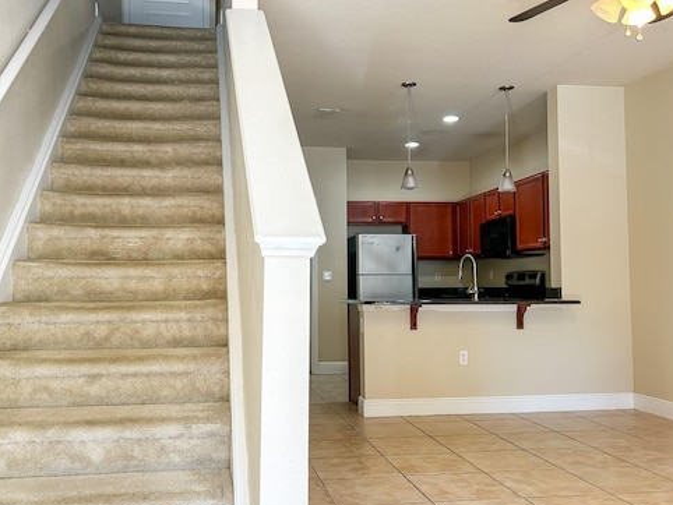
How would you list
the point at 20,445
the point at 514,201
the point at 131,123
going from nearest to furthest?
the point at 20,445
the point at 131,123
the point at 514,201

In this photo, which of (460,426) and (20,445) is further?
(460,426)

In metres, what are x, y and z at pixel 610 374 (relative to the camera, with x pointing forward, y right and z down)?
(5.13, 2.20, 0.98)

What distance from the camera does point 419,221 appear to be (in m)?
7.81

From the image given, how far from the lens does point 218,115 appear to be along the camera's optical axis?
3942 millimetres

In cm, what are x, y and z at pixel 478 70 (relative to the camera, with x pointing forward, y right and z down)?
(468, 105, -136)

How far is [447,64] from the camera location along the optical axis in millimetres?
4572

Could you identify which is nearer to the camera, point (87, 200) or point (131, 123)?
point (87, 200)

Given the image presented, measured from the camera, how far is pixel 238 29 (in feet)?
9.06

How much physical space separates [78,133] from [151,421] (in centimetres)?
210

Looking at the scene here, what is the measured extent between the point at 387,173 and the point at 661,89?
3.57 metres

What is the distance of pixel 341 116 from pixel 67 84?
2.79 meters

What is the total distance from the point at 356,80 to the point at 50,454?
3.68m

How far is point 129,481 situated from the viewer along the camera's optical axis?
1.99 m

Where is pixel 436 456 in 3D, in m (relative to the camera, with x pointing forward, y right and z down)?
(3.66, 0.58, 1.18)

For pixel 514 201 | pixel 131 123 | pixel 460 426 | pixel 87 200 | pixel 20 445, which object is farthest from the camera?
pixel 514 201

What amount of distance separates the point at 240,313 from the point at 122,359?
499mm

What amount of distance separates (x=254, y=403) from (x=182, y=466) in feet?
1.94

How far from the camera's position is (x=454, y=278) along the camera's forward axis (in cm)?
806

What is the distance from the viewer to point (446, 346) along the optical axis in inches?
198

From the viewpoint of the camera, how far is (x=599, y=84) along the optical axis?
16.6 feet

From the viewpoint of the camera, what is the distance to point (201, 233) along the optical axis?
300 centimetres

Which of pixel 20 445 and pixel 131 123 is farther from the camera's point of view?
pixel 131 123
